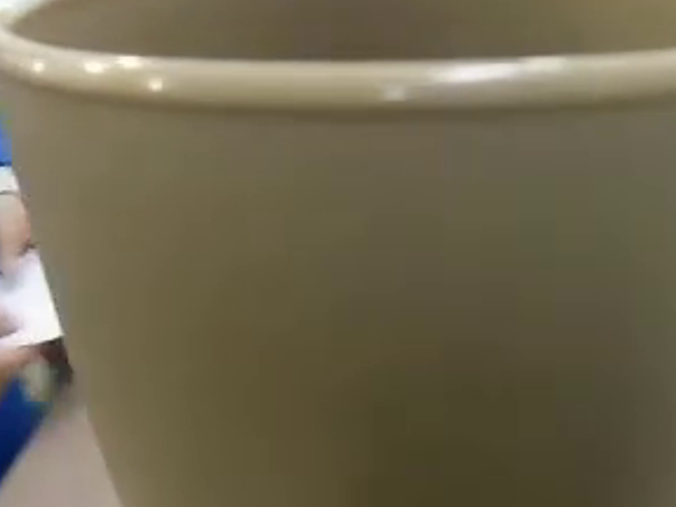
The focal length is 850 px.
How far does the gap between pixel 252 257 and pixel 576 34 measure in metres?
0.067

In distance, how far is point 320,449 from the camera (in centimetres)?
6.2

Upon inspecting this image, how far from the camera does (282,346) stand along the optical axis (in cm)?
5.7

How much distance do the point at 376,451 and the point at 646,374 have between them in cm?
2.1

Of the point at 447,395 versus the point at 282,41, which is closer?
the point at 447,395

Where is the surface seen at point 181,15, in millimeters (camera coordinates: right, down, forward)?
(-19, -29, 100)

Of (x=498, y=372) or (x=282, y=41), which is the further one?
(x=282, y=41)

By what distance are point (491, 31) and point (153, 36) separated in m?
0.044

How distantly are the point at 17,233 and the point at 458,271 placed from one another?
59.3 cm

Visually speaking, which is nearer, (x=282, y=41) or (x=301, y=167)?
(x=301, y=167)

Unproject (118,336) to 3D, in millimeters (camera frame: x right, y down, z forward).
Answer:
(-17, 7, 65)

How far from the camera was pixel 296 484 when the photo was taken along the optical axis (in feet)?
0.213

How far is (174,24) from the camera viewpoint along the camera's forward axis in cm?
9.9

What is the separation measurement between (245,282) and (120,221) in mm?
10

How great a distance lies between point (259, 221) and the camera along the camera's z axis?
0.053 meters

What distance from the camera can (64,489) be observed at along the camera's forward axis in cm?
49.4

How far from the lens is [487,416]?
5.9cm

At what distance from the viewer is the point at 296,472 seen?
0.210 ft

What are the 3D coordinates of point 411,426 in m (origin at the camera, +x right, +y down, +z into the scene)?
(0.005, 0.012, 0.059)

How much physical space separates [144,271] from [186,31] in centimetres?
5.1

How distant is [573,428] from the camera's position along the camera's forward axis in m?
0.060
